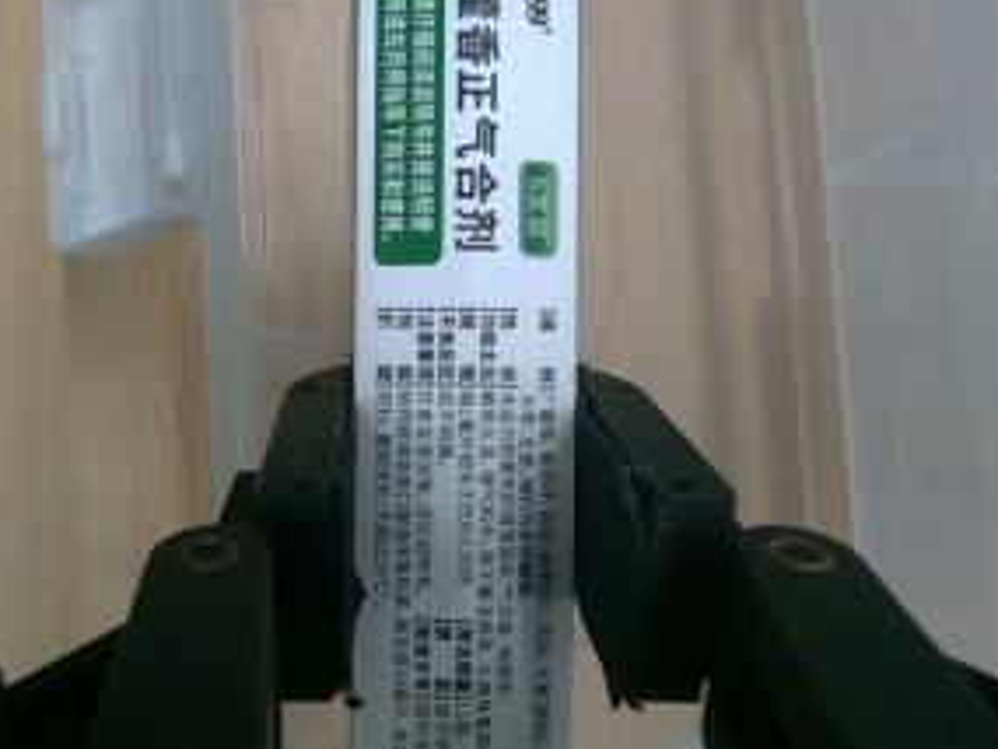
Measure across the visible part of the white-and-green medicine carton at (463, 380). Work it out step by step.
Actual size: about 2.7 cm
Opposite edges: (356, 380), (577, 382)
Size in the image = sqrt((577 - 356)^2 + (382 - 380)^2) = 221 px
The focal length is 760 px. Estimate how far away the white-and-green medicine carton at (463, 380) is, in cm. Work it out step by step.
Depth = focal length * actual size / size in the image = 760 * 2.7 / 221 = 9.3 cm
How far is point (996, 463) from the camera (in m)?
0.267
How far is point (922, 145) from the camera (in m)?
0.270
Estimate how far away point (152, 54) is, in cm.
14.9
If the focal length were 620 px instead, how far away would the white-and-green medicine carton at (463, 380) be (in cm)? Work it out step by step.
Depth = focal length * actual size / size in the image = 620 * 2.7 / 221 = 7.6 cm
